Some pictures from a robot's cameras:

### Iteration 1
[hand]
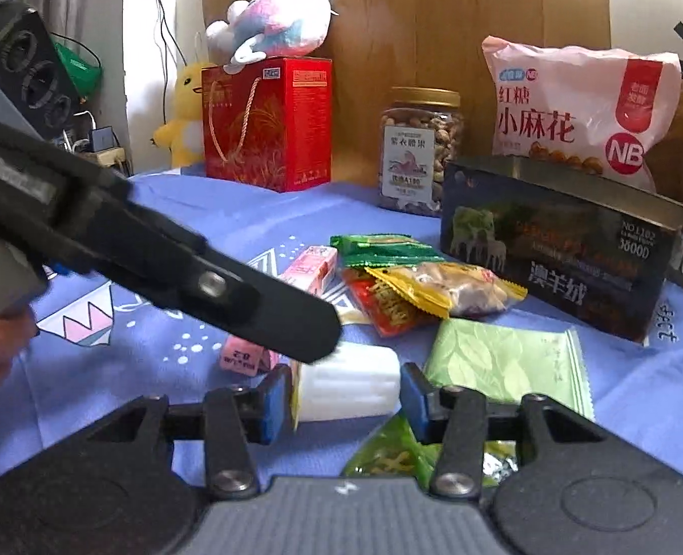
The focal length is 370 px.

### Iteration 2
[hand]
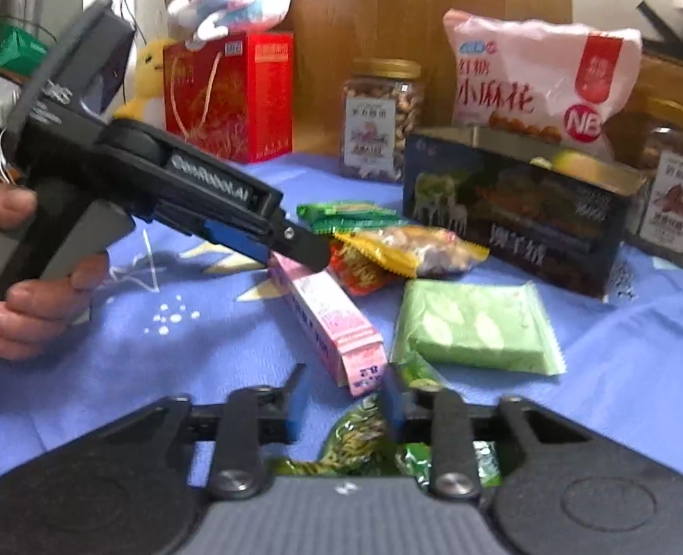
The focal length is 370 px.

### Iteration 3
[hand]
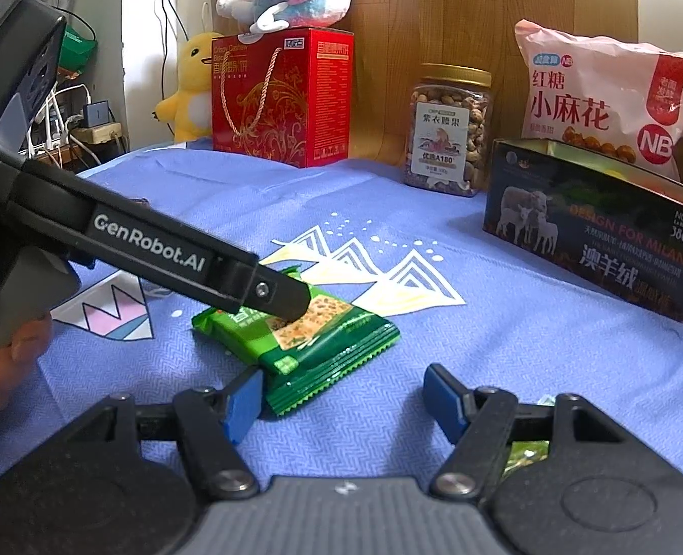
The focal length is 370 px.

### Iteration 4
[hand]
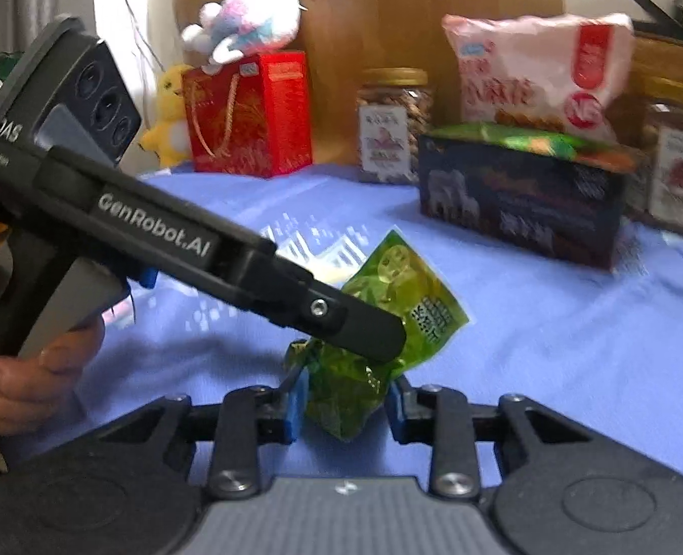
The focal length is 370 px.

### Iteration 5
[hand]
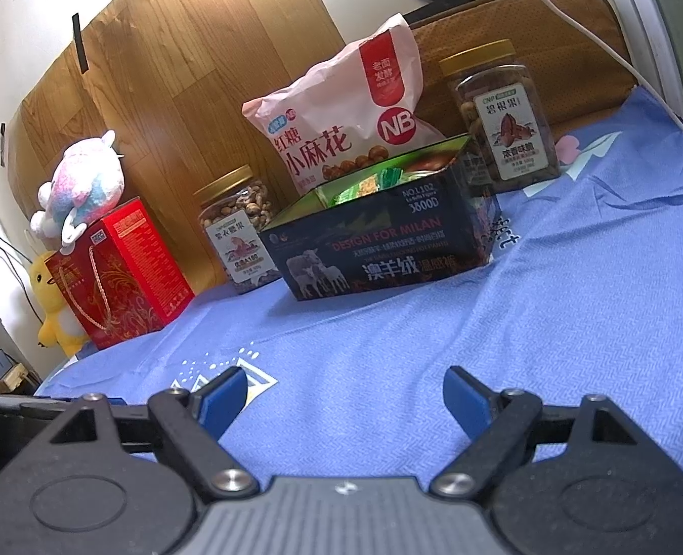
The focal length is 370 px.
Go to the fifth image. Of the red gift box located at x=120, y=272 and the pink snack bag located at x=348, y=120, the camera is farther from the red gift box.
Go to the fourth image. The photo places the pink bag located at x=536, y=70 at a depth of 34.0 centimeters.
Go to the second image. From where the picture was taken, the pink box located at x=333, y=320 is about 17.4 centimeters away.
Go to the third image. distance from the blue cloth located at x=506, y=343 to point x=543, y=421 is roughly 10.7 centimeters
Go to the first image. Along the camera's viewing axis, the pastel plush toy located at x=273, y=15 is 41.1 centimeters out.
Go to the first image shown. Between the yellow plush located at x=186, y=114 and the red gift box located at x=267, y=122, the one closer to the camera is the red gift box.
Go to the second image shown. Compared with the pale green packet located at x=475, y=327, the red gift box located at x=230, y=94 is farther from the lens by 29.6 centimeters.
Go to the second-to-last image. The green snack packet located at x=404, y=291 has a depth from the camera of 15.7 centimeters.
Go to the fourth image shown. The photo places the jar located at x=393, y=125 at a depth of 45.1 centimeters.
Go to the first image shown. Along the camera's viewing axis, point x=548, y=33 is 34.2 centimeters out.
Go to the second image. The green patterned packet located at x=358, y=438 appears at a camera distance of 13.3 centimeters.
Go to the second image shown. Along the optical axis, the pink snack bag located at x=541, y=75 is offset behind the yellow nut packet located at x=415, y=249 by 9.7 centimeters.
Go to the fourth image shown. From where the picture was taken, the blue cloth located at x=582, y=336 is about 18.1 centimeters away.
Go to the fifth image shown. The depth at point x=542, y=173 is 37.0 centimeters.
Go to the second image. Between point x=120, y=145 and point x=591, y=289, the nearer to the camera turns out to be point x=120, y=145.
